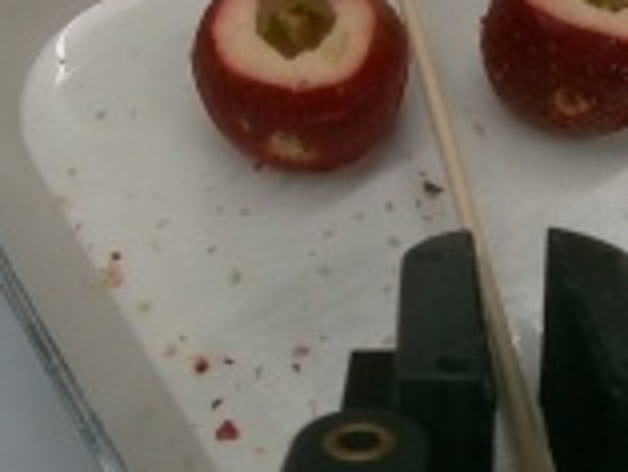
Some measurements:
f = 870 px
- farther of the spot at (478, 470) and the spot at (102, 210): spot at (102, 210)
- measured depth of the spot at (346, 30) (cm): 12
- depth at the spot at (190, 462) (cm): 11
